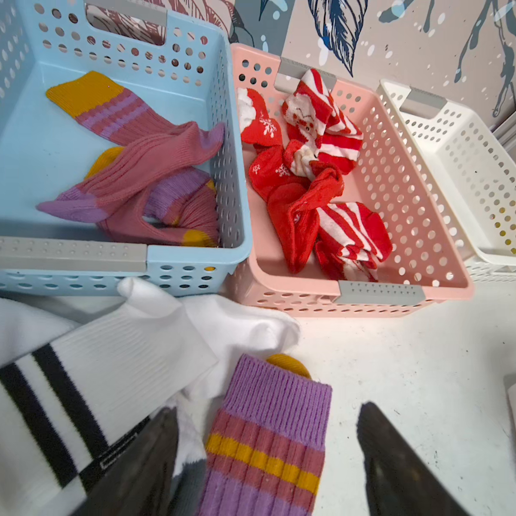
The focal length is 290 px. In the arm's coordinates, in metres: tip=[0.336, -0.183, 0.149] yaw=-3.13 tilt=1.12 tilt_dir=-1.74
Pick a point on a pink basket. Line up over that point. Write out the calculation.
Pink basket: pixel (385, 181)
Where the gripper would land: (204, 442)
Gap right in the picture ≈ 0.191 m
Gap up in the picture ≈ 0.264 m
Picture right, in the arm's axes = (cos(yaw), sin(yaw)) = (cos(-3.13), sin(-3.13)) = (-1.000, -0.012)
Picture up, in the arm's axes = (-sin(yaw), cos(yaw)) = (0.012, -1.000)
Move = gap right × picture right + gap up × picture up = 0.191 × (-1.000, -0.012) + 0.264 × (0.012, -1.000) = (-0.188, -0.266) m
Goal = tip + move = (0.336, -0.183) + (-0.188, -0.266) = (0.148, -0.449) m
Distance to move = √((-0.188)² + (-0.266)²) = 0.326 m
Lined up to begin with (within 0.02 m)? 0.326 ≥ 0.02, so no
